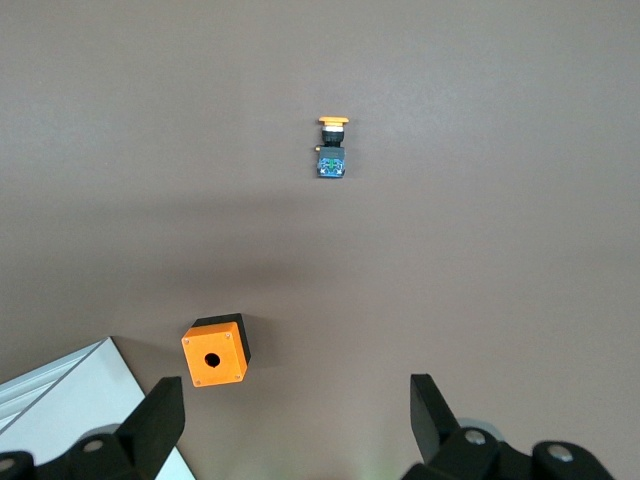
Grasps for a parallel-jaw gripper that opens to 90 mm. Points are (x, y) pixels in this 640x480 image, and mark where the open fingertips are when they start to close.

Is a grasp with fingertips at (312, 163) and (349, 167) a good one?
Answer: Yes

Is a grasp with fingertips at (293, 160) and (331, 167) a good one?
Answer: No

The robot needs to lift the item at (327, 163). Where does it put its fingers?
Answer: [[311, 159], [351, 163]]

